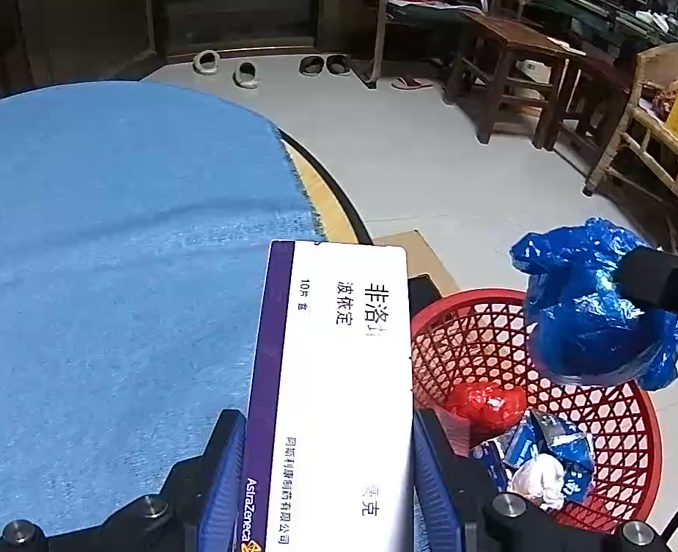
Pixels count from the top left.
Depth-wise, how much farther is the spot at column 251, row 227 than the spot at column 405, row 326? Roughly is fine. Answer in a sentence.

It's 19 cm farther away.

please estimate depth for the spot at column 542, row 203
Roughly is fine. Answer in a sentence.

I'd estimate 155 cm.

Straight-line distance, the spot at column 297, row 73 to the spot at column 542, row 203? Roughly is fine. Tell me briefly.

Roughly 141 cm in a straight line.

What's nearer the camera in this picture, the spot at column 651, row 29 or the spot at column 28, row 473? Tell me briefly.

Going with the spot at column 28, row 473.

